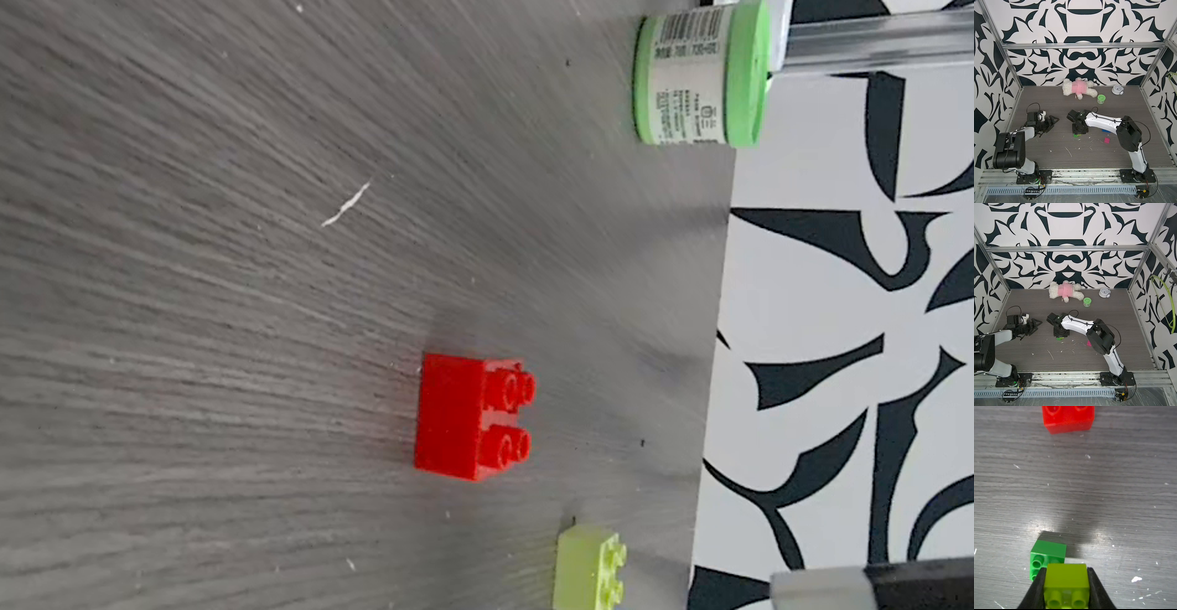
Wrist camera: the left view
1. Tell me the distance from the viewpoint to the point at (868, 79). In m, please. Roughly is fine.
It's 0.88 m away.
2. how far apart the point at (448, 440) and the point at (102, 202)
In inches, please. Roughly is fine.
Just about 5 in.
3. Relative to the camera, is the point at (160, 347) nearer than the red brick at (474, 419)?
Yes
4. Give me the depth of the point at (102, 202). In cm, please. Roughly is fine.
The point at (102, 202) sits about 12 cm away.
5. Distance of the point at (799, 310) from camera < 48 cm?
No
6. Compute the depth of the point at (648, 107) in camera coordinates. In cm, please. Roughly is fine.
45 cm.
